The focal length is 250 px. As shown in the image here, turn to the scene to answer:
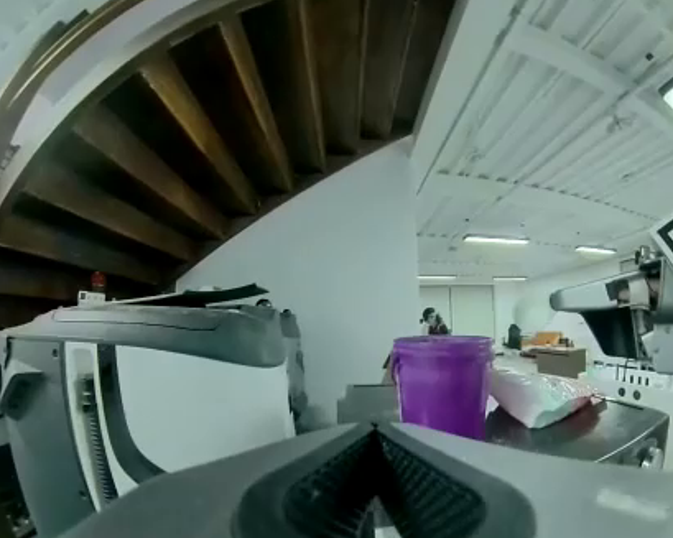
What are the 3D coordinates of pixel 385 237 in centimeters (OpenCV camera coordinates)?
(35.1, -22.9, 176.4)

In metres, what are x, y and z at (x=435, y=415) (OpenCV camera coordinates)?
(0.136, 0.206, 0.295)

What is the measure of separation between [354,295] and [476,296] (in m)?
4.02

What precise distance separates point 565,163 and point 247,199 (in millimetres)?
2946

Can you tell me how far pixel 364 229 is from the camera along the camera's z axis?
69.19 inches

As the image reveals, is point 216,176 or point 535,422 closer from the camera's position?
point 535,422

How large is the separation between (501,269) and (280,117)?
4.78m

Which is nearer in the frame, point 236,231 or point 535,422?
point 535,422

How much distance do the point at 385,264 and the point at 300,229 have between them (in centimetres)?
64.1

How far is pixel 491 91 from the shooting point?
1.37 meters

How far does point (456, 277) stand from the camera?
4595 mm

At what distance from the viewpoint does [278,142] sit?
134.3 centimetres

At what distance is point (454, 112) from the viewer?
140.0cm

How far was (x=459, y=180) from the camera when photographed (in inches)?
97.94

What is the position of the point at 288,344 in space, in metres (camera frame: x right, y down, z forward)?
(-0.231, 0.354, 1.138)

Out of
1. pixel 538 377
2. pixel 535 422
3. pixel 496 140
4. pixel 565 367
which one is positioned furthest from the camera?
pixel 565 367

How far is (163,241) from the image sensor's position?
137.2 centimetres

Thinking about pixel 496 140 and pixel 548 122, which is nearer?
pixel 548 122

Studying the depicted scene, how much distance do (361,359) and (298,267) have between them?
75.7cm

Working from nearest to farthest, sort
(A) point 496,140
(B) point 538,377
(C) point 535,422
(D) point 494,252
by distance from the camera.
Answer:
(C) point 535,422 < (B) point 538,377 < (A) point 496,140 < (D) point 494,252

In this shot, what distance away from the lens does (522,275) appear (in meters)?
4.52

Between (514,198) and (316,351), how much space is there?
2895 mm

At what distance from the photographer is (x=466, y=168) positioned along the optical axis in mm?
2314
